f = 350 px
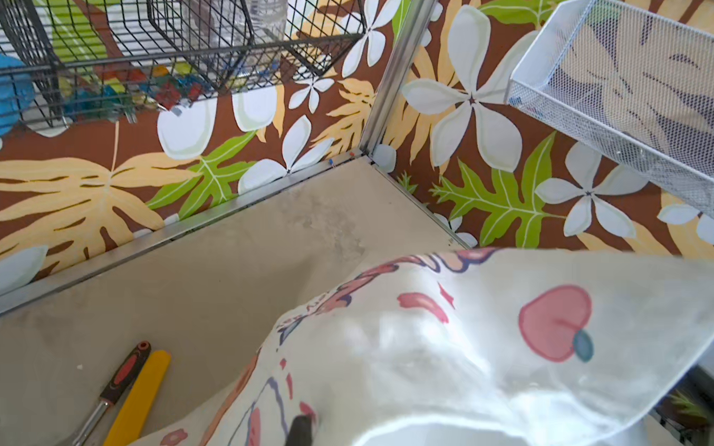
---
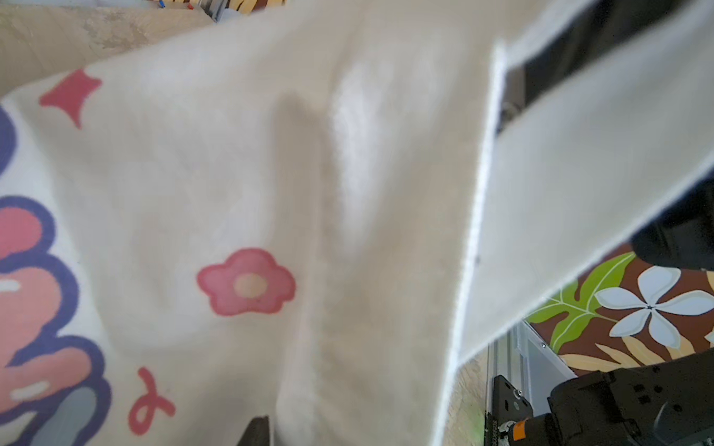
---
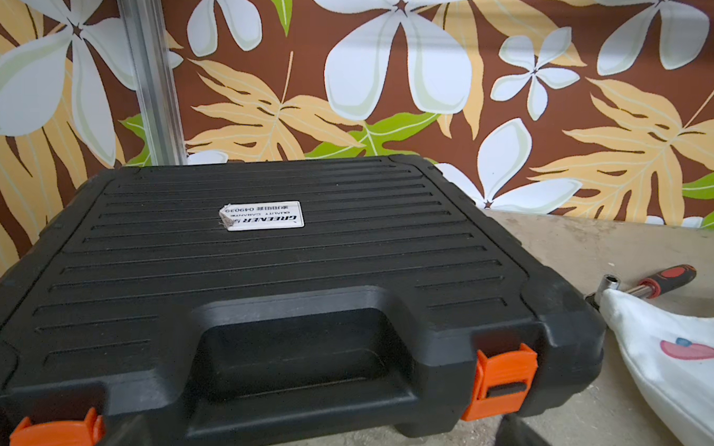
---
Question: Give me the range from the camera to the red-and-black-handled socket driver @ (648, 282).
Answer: Around 35.7 centimeters.

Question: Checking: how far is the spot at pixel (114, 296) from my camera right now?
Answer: Around 18.7 centimeters.

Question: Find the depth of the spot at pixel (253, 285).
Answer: Around 20.6 centimeters.

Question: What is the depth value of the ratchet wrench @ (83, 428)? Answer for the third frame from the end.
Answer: Around 31.1 centimeters.

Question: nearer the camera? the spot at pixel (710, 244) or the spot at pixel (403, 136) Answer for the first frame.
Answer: The spot at pixel (710, 244).

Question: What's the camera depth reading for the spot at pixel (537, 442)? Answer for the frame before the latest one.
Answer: Around 42.0 centimeters.

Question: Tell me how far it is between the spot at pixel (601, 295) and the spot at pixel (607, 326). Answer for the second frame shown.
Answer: Around 6.1 centimeters.

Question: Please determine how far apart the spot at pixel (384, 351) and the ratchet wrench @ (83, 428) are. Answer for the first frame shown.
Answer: Around 37.4 centimeters.

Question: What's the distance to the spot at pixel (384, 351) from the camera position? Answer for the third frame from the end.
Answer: Around 10.4 centimeters.

